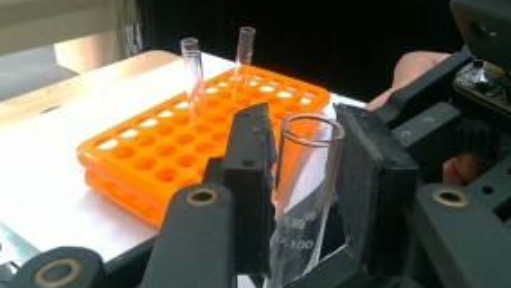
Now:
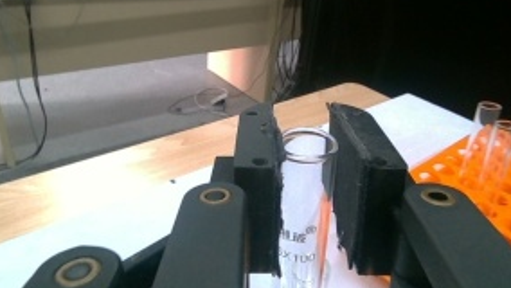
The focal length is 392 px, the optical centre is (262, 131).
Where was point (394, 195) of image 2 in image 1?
on the gripper
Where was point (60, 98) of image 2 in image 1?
out of view
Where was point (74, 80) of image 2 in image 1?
out of view
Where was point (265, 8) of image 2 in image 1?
out of view
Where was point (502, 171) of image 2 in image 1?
[200, 92]
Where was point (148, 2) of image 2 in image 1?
out of view
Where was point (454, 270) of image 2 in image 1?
on the gripper
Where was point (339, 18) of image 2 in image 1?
out of view
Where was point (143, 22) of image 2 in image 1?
out of view
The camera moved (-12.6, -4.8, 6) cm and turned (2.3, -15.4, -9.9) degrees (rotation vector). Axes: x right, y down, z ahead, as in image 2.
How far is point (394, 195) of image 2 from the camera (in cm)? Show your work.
In image 1: it moves with the camera, so can't triangulate
Estimated depth ≈ 8.0 cm
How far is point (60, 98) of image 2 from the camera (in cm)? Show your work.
In image 1: out of view, so can't triangulate
Estimated depth ≈ 191.1 cm
